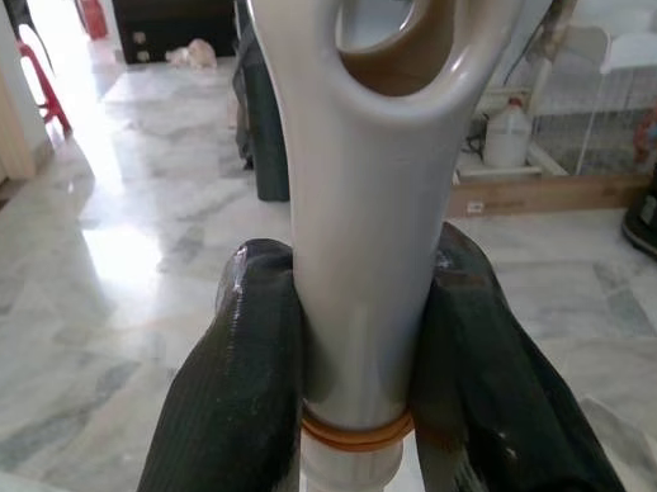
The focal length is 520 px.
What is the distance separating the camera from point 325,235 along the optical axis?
6.8 centimetres

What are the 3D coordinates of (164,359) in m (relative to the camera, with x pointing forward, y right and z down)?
(1.117, -0.355, 0.245)

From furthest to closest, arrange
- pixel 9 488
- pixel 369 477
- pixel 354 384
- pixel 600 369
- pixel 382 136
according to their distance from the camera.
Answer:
pixel 600 369, pixel 9 488, pixel 369 477, pixel 354 384, pixel 382 136

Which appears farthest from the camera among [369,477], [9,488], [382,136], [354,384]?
[9,488]

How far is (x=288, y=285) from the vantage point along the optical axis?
2.98 inches

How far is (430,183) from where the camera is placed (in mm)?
66

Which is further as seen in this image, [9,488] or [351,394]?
[9,488]

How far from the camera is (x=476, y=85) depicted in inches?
2.48

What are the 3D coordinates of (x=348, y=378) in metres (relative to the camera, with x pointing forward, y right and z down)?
(0.081, 0.003, 0.020)

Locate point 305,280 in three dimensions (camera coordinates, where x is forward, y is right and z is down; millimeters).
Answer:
(74, -3, 5)

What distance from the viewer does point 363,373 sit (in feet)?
0.262

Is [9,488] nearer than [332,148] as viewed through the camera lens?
No

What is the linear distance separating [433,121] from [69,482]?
1.039 metres

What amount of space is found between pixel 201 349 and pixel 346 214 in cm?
2.7

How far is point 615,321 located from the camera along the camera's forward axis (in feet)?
3.845

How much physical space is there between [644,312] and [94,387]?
1212 mm

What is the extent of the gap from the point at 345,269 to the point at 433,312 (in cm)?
1.9

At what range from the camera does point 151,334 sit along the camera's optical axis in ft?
3.885

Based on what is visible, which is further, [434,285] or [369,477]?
[369,477]

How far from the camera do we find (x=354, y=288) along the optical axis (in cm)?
7.1

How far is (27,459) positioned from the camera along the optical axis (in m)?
0.925

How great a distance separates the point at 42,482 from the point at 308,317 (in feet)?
3.387
